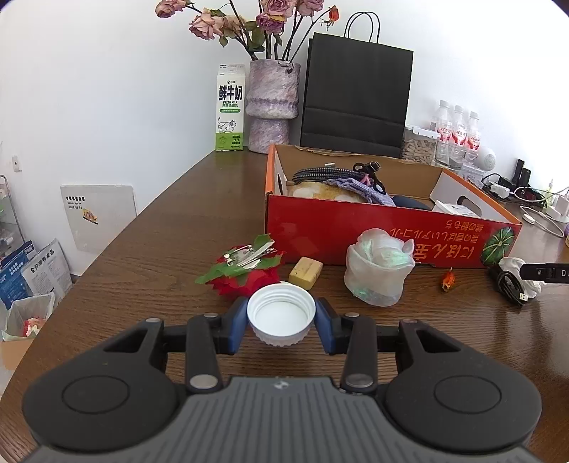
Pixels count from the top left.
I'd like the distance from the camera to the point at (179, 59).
roughly 616 millimetres
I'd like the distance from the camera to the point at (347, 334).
roughly 99 millimetres
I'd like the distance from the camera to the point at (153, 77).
roughly 642 millimetres
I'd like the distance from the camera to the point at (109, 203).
roughly 869 millimetres
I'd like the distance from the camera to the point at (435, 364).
roughly 60 millimetres
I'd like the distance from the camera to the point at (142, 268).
roughly 239 millimetres
